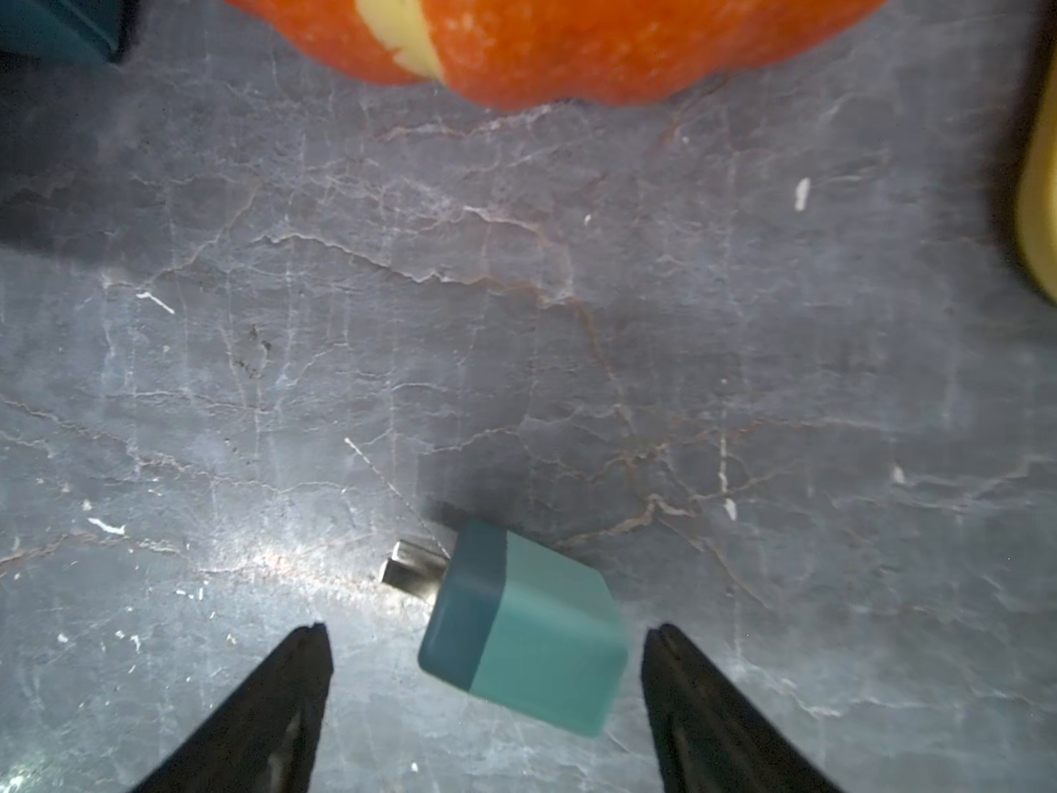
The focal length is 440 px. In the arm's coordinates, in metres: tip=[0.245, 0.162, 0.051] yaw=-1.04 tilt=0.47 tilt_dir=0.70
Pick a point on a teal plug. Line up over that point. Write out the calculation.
Teal plug: pixel (521, 632)
Spot straight below the gripper: (490, 635)
Error right in the picture ≈ 0.007 m
Error up in the picture ≈ 0.000 m
Picture right, in the arm's axes = (cos(yaw), sin(yaw)) = (cos(-1.04), sin(-1.04)) = (0.506, -0.862)
Picture up, in the arm's axes = (-sin(yaw), cos(yaw)) = (0.862, 0.506)
Move = error right × picture right + error up × picture up = 0.007 × (0.506, -0.862) + 0.000 × (0.862, 0.506) = (0.004, -0.006) m
Target = tip + move = (0.245, 0.162) + (0.004, -0.006) = (0.249, 0.156) m
Distance to move = √(0.004² + (-0.006)²) = 0.007 m
Already lined up (within 0.02 m)? 0.007 < 0.02, so yes
